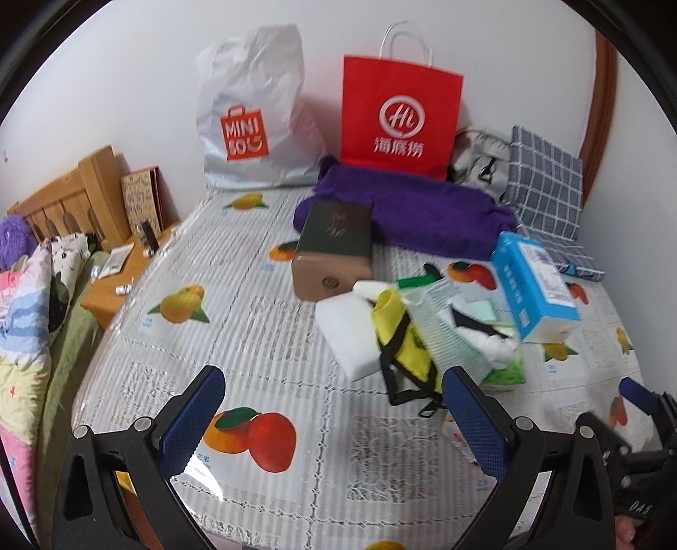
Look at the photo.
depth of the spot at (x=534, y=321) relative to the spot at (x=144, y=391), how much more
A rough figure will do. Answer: 4 cm
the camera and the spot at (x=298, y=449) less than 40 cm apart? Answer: yes
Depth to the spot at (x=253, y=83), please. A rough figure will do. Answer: 30 cm
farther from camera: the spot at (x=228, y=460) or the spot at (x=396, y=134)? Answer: the spot at (x=396, y=134)
